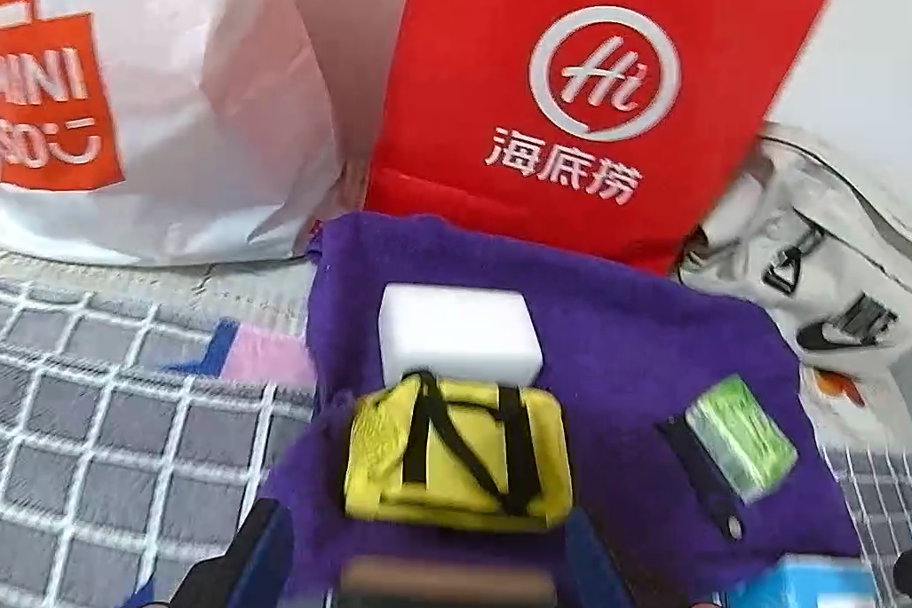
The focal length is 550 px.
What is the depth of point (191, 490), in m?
0.226
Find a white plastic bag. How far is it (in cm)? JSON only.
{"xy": [129, 3], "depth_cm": 14.6}
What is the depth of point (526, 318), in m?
0.295
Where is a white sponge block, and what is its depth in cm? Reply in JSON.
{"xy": [462, 332], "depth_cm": 27.7}
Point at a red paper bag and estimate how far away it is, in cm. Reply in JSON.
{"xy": [582, 57], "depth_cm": 24.9}
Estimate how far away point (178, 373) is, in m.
0.259
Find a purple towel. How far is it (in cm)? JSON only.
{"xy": [635, 367], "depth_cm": 34.4}
